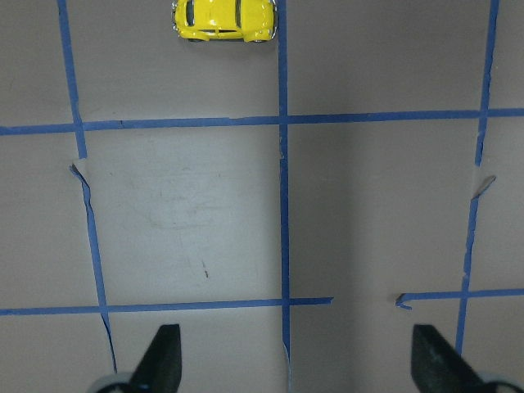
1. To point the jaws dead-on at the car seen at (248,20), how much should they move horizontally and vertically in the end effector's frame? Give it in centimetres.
3.1 centimetres left, then 21.5 centimetres up
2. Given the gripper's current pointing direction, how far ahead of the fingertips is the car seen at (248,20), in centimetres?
26.5 centimetres
